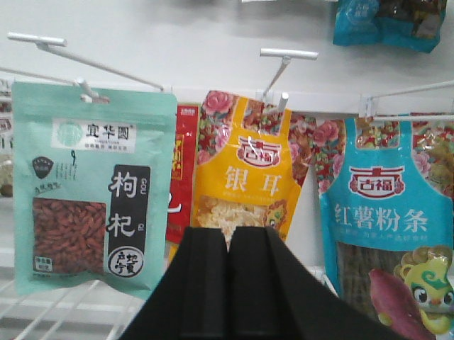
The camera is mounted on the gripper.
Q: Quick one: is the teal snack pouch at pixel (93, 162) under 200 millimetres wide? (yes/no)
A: Yes.
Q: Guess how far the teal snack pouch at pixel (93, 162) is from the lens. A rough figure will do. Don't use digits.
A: Three hundred two millimetres.
